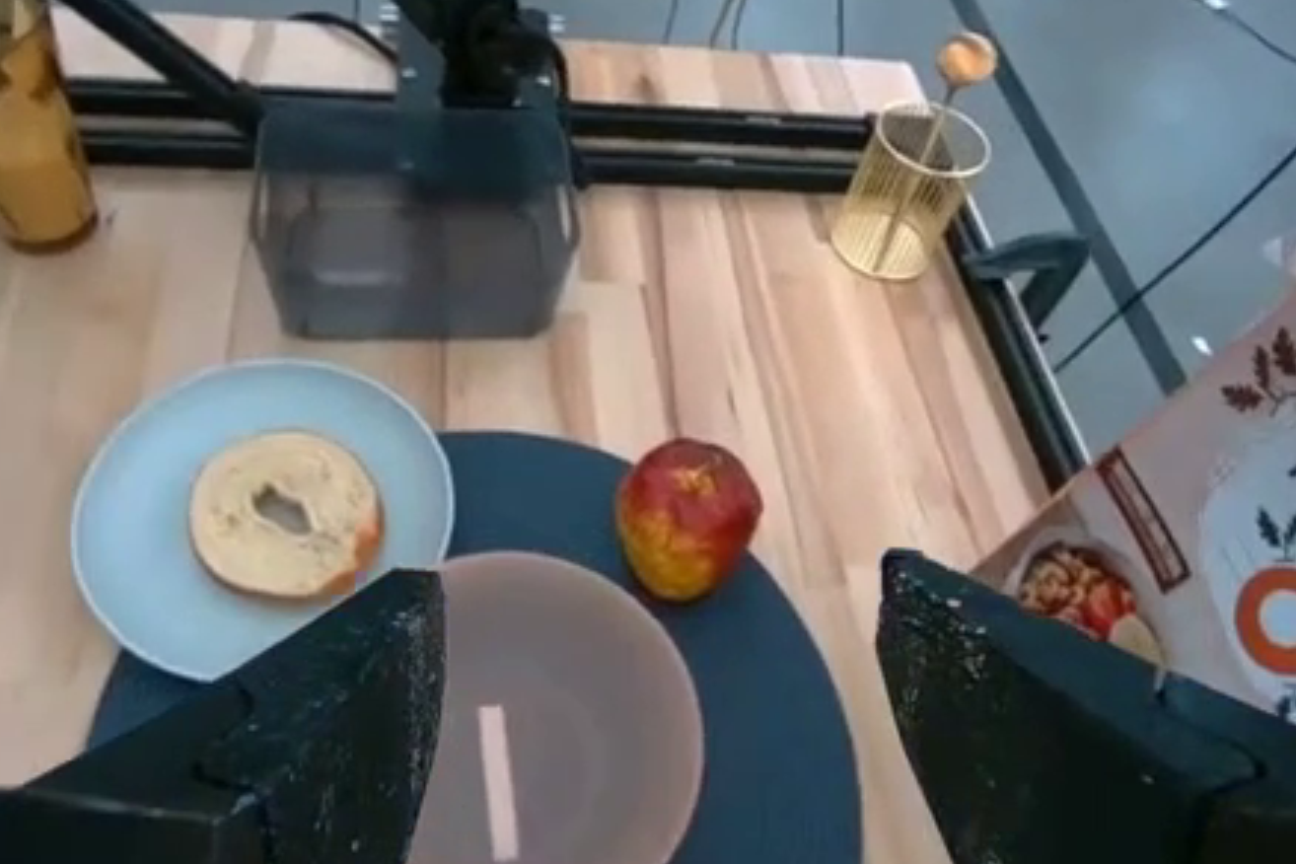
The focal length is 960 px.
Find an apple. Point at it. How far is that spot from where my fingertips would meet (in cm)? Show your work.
Where the fingertips would meet: pixel (674, 586), depth ~ 10.9 cm
Apple: pixel (687, 489), depth ~ 48.7 cm
Forward = object depth - fingertip depth = 48.7 - 10.9 = 37.8 cm
Right of the fingertips ~ 4.3 cm
Down from the fingertips ~ 1.6 cm
Total distance = sqrt(forward**2 + right**2 + down**2) = sqrt(37.8**2 + 4.3**2 + 1.6**2) = 38.1 cm
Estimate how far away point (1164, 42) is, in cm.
271.9
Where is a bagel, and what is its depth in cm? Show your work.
Pixel: (285, 501)
Opposite edges: (190, 514), (383, 514)
Size in pixels = 383 - 190 = 193 px
True size ~ 9.9 cm
Distance from the camera = focal length * true size / size in pixels = 960 * 9.9 / 193 = 49.2 cm
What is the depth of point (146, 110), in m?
0.691
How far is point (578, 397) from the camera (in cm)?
61.7
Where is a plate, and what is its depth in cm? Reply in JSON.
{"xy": [193, 625], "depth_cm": 48.2}
